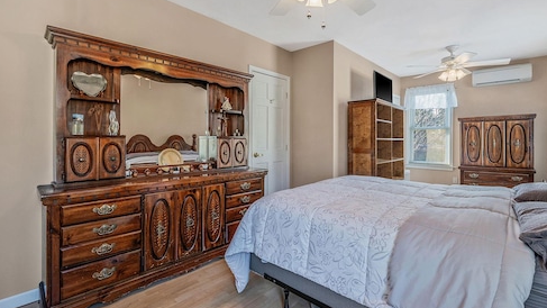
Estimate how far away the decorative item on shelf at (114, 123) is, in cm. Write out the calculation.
Endpoints: (113, 108), (113, 136)
Real span: about 24.6 cm
Span in the image = 136 - 108 = 28 px
Focal length: about 260 px
Distance from the camera = focal length * real span / span in the image = 260 * 24.6 / 28 = 228.4 cm
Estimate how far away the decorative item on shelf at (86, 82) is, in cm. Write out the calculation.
Endpoints: (70, 79), (107, 84)
Real span: about 31.3 cm
Span in the image = sqrt((107 - 70)^2 + (84 - 79)^2) = 37 px
Distance from the camera = focal length * real span / span in the image = 260 * 31.3 / 37 = 219.9 cm
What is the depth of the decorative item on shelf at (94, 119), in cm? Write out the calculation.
Endpoints: (95, 103), (94, 134)
Real span: about 27.8 cm
Span in the image = sqrt((95 - 94)^2 + (134 - 103)^2) = 31 px
Distance from the camera = focal length * real span / span in the image = 260 * 27.8 / 31 = 233.2 cm
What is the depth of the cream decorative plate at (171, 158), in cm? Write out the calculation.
Endpoints: (157, 160), (183, 160)
Real span: about 27.3 cm
Span in the image = 183 - 157 = 26 px
Distance from the camera = focal length * real span / span in the image = 260 * 27.3 / 26 = 273.0 cm
